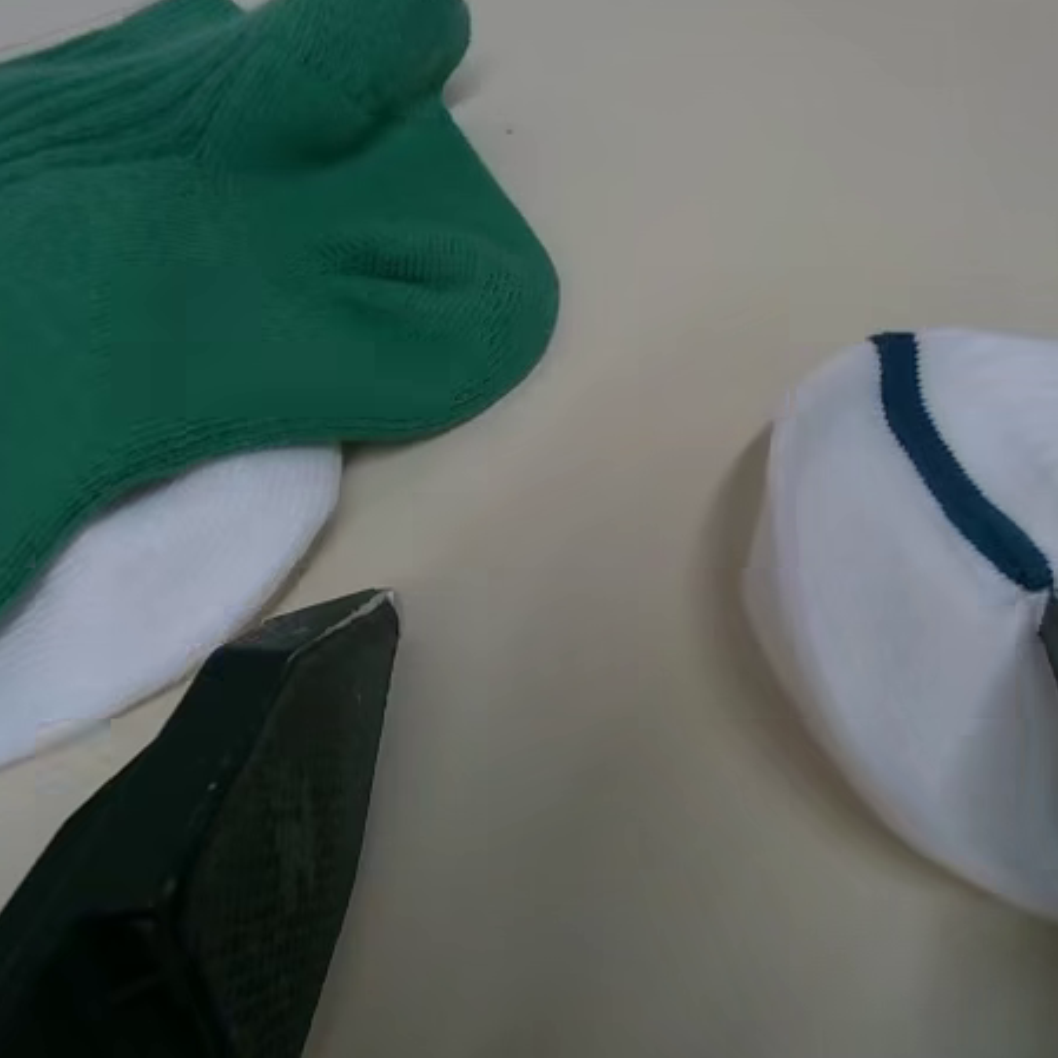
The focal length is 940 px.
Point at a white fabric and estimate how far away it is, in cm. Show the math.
Position in the image: (163, 576)
Endpoints: (54, 562), (159, 690)
Apparent span = sqrt((159 - 54)^2 + (690 - 562)^2) = 166 px
Real span ≈ 1.7 cm
Distance from the camera = focal length * real span / apparent span = 940 * 1.7 / 166 = 9.6 cm
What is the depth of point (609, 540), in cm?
11.4
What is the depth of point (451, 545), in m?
0.112
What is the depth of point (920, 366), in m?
0.117
